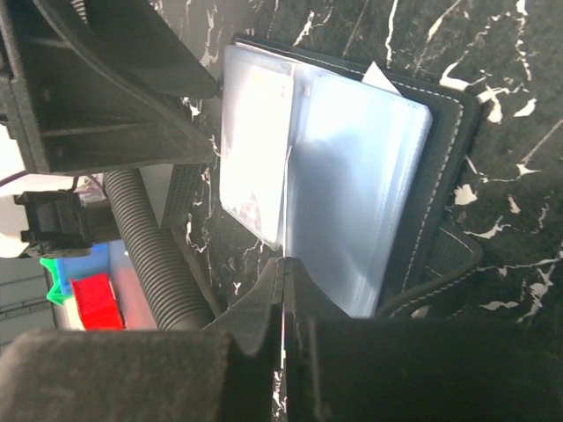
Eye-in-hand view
camera-to-spot at pixel (x=180, y=211) distance = 347 millimetres
more distant of the spot at pixel (x=332, y=214) / the spot at pixel (x=163, y=81) = the spot at pixel (x=163, y=81)
depth reading for the spot at pixel (x=206, y=104) = 281 millimetres
depth to the spot at pixel (x=213, y=114) = 275 millimetres
lens-to-spot at pixel (x=379, y=262) distance = 144 millimetres
distance from the spot at pixel (x=180, y=211) to the spot at pixel (x=379, y=262) = 241 millimetres
estimated depth of the spot at pixel (x=100, y=151) = 192 millimetres
